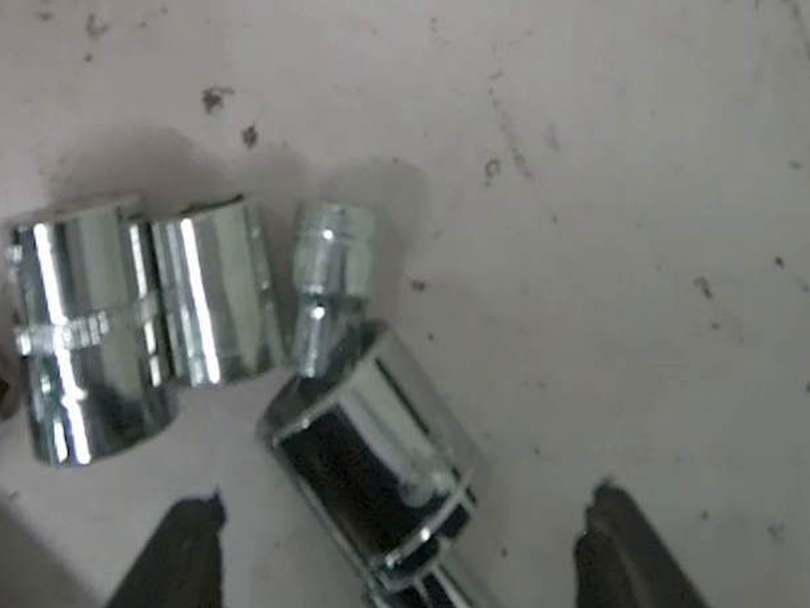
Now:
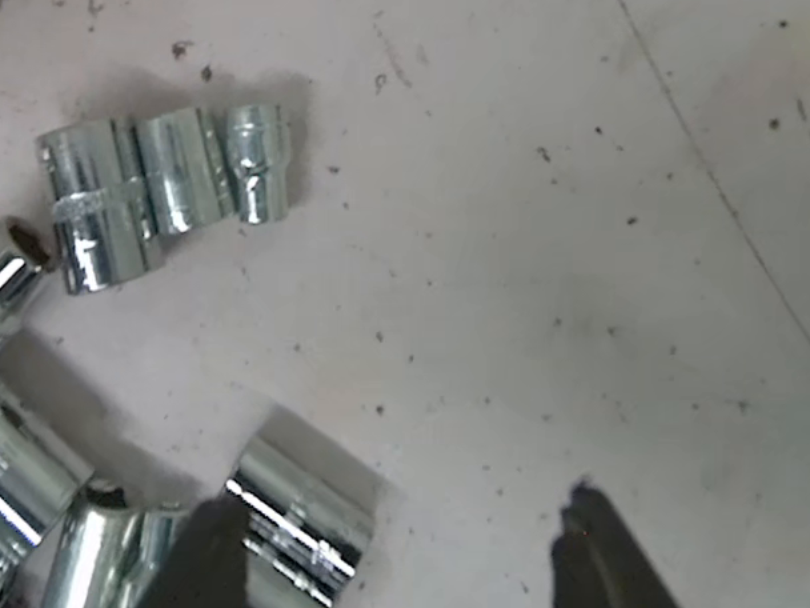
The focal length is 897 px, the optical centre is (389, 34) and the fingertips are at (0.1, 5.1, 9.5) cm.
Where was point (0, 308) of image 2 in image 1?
out of view
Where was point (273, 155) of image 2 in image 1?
[351, 283]
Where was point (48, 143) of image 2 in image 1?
[18, 234]
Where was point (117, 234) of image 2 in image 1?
[114, 376]
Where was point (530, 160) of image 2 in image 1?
[686, 294]
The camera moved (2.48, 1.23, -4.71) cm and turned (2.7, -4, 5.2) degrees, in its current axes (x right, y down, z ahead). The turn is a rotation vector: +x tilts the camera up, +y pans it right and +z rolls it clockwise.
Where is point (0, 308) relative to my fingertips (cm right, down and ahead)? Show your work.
Match in image 1: out of view, so can't triangulate
Depth by eye: about 14.8 cm
Right of the camera: about -6.4 cm
Down from the camera: about 4.2 cm
Offset = (right, down, depth) - fingertips = (-6.4, 4.2, 14.8) - (0.1, 5.1, 9.5) = (-6.5, -0.9, 5.3) cm
Would the fingertips close on that exact spot? no
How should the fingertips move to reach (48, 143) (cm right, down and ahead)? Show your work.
Match in image 1: (18, 234)
Lens distortion: small
Without the rotation = (18, 234) rotated by (-2.7, 4, -5.2) degrees = (106, 303)
Parallax in y = 303 - 143 = 160 px
Pixels from centre = 303 - 34 = 269 px
Depth = (focal length * move down - pixels from centre * move ahead) / parallax = (897 * 1.23 - 269 * (-4.71)) / 160 = (1103.31 - (-1266.99)) / 160 = 2370.3 / 160 = 14.8 cm
Right of the camera = (x - centre x) * depth / focal length = (48 - 389) * 14.8 / 897 = -5.6 cm
Down from the camera = (y - centre y) * depth / focal length = (143 - 34) * 14.8 / 897 = 1.8 cm
Offset = (right, down, depth) - fingertips = (-5.6, 1.8, 14.8) - (0.1, 5.1, 9.5) = (-5.7, -3.3, 5.3) cm
Would the fingertips close on that exact spot? no
